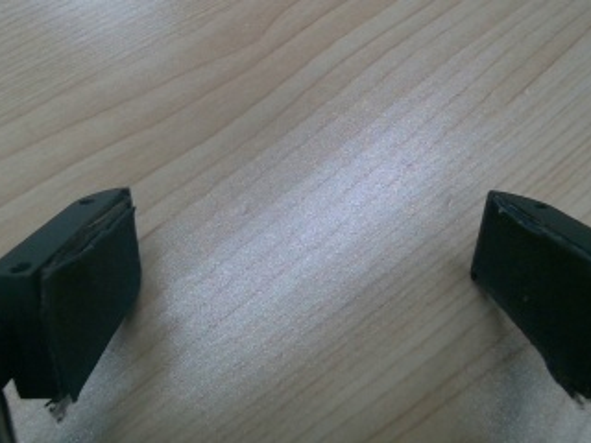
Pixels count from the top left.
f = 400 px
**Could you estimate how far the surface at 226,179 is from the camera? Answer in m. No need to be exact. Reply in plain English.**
From the viewpoint of this photo, the surface at 226,179 is 0.11 meters away.

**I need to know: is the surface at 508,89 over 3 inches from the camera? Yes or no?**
Yes.

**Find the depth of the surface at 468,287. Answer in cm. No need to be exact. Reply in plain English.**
Seen from the camera, the surface at 468,287 lies at a depth of 10 centimeters.

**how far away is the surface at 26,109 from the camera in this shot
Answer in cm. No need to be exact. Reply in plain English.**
The surface at 26,109 appears at a camera distance of 12 centimeters.

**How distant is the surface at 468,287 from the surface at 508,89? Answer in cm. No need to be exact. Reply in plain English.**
The direct distance between the surface at 508,89 and the surface at 468,287 works out to 7 centimeters.

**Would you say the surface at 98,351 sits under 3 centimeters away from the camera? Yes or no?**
No.

